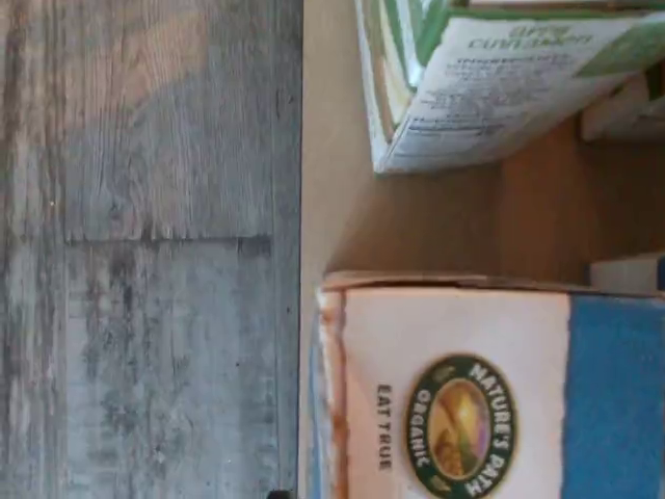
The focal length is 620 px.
Q: Range to point (x=621, y=244)? In inches, please. Tell me briefly.
A: Depth: 12.5 inches.
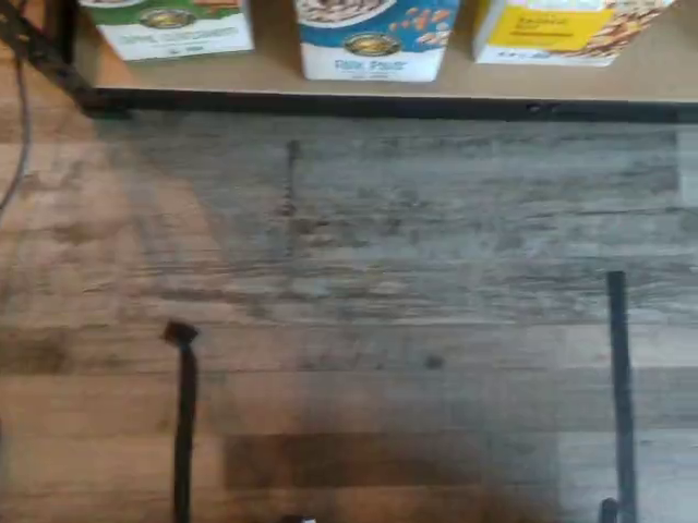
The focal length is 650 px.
Q: Range to point (x=46, y=265)? In inches, please. Tell me briefly.
A: Depth: 27.7 inches.
